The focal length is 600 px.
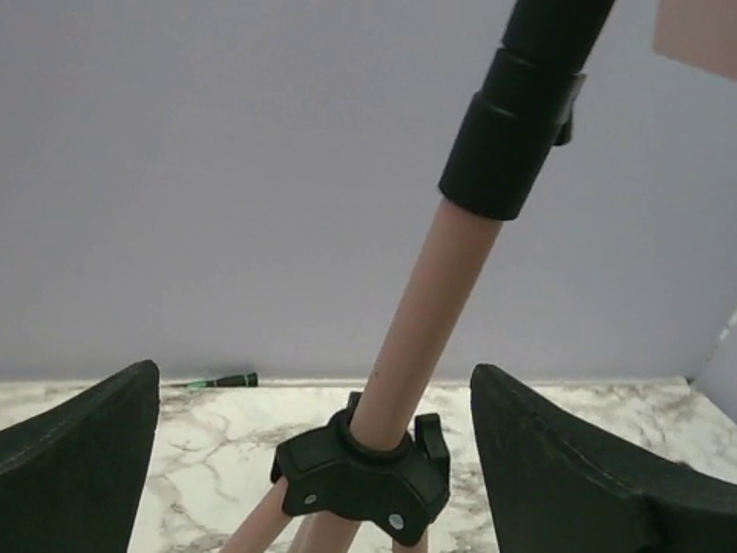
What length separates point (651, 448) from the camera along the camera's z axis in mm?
815

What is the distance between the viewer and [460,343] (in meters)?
0.790

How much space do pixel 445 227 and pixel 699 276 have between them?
2.825 feet

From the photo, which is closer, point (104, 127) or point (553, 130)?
point (553, 130)

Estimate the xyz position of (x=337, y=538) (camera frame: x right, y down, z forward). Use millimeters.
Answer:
(-12, 99, 222)

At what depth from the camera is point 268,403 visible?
2.158ft

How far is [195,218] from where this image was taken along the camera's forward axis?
566 millimetres

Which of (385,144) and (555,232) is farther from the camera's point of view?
(555,232)

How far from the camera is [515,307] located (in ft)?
2.605

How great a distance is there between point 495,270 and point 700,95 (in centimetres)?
30.8

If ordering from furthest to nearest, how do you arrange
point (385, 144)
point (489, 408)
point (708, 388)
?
point (708, 388) → point (385, 144) → point (489, 408)

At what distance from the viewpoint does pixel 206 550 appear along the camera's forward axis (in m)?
0.482

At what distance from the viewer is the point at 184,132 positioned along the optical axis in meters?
0.521

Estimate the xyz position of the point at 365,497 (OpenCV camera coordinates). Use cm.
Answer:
(-0.1, 7.6, 20.5)

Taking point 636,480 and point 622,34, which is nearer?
point 636,480

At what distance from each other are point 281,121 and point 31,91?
0.668 feet

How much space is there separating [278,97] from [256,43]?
49mm

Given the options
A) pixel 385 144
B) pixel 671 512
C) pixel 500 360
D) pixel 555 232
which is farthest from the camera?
pixel 500 360

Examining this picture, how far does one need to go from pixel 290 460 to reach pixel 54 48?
0.403 m

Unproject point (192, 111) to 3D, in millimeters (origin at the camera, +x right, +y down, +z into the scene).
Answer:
(-151, -142, 514)

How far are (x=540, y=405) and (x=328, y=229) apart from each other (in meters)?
0.524

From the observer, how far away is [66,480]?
0.095 metres

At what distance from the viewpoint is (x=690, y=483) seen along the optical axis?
0.254 ft
